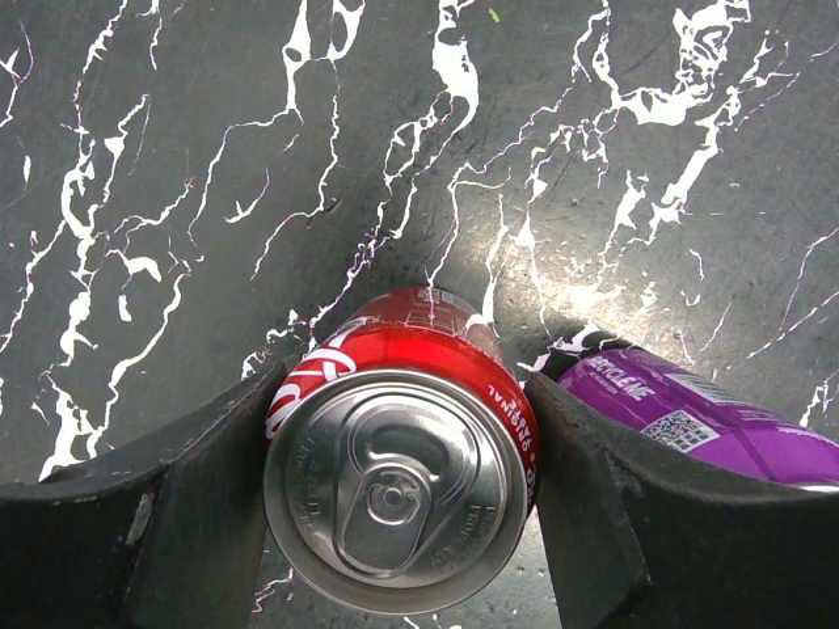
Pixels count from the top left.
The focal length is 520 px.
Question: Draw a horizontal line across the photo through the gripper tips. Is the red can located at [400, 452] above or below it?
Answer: Below.

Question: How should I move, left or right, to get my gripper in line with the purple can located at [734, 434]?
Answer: Right.

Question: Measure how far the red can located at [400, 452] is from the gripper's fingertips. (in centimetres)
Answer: 4.9 cm.

